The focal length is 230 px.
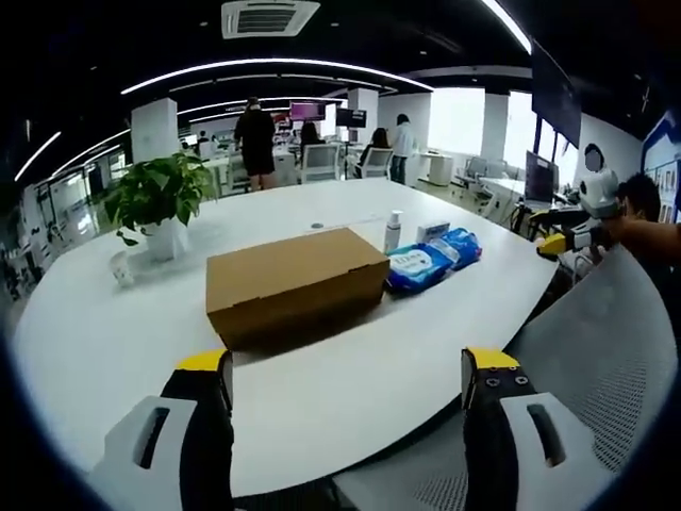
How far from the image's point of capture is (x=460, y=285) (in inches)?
18.19

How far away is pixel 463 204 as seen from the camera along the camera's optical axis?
366.6 cm

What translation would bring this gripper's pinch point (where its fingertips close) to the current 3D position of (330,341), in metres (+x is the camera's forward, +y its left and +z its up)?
(0.212, 0.026, -0.087)

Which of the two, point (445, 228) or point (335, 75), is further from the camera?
point (335, 75)

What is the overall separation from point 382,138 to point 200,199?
9.793ft

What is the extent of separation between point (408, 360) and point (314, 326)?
0.16 m

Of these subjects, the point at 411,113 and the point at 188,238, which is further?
the point at 411,113

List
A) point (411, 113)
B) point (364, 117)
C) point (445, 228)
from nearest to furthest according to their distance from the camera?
point (445, 228), point (364, 117), point (411, 113)

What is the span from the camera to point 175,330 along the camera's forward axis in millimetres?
310

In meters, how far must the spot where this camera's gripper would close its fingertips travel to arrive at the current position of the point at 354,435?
0.19

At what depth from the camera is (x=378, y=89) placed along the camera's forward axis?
18.479 ft

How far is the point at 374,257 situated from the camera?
0.38 meters

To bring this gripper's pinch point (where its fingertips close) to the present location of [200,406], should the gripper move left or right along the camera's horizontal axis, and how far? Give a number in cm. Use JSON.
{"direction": "left", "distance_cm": 5.0}

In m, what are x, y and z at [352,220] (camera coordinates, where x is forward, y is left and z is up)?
(0.758, -0.015, 0.111)

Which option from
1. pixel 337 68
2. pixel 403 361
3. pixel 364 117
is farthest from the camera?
pixel 337 68

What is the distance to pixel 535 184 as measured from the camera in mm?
728

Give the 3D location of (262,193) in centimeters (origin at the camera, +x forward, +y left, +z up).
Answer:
(107.4, 44.4, 31.3)

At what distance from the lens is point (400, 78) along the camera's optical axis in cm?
416.8

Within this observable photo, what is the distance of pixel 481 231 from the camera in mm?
735

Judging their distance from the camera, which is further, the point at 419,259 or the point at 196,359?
the point at 419,259

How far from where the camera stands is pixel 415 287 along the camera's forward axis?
43.6cm

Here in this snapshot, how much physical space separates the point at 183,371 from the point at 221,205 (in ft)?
3.39

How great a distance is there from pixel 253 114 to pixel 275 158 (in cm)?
81.6

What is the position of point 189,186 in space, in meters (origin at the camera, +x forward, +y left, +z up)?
(0.508, 0.455, 0.192)

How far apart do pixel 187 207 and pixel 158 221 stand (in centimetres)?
10.2

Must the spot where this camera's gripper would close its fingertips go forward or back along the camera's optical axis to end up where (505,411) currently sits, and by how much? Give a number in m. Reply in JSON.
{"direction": "back", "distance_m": 0.072}

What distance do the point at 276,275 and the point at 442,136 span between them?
20.086ft
